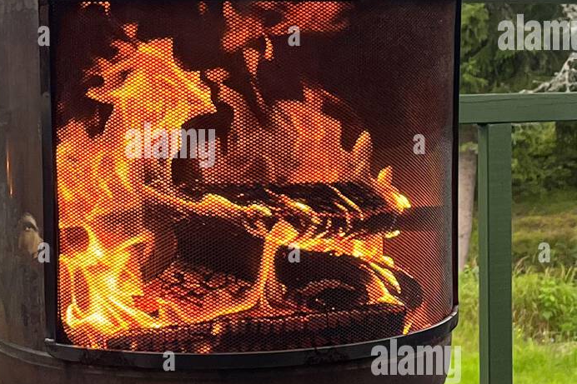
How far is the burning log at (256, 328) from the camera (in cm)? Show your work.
Opposite edges: (107, 348), (404, 320)
Physical span ~ 37.0 cm
Span in the image = sqrt((404 - 107)**2 + (348 - 320)**2) = 298 px
Focal length ~ 1250 px
Distance from the camera = focal length * physical span / span in the image = 1250 * 37.0 / 298 = 155.2 cm
